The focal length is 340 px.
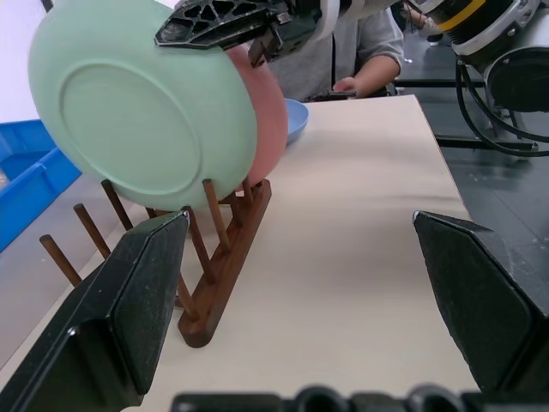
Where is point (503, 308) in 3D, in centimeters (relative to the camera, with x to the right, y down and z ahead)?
(4.5, 2.0, 6.5)

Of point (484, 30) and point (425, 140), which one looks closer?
point (484, 30)

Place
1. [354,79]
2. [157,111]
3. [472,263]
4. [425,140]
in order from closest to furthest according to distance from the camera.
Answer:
[472,263] < [157,111] < [425,140] < [354,79]

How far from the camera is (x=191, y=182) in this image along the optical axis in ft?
0.894

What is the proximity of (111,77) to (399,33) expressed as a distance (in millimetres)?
941

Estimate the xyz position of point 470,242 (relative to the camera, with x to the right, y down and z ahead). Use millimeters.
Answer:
(44, 8, 74)

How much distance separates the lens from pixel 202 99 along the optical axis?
22.6 cm

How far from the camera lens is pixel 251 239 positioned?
336 millimetres

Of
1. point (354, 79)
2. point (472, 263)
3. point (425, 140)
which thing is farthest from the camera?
point (354, 79)

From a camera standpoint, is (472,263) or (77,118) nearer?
(472,263)

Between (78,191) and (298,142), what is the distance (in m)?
0.323

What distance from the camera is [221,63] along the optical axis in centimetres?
22.0

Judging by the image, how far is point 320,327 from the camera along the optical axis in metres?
0.251

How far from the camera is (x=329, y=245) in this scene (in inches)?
12.64

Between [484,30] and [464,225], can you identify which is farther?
[484,30]

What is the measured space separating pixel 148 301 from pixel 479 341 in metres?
0.072

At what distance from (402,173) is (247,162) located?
8.63 inches

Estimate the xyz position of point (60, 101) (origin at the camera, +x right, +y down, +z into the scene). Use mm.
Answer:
(-161, -81, 252)

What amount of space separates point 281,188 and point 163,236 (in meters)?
0.336

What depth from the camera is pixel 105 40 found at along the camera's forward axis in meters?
0.216

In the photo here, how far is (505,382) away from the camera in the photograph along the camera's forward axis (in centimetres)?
6.5

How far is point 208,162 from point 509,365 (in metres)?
0.224

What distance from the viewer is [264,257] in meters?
0.320
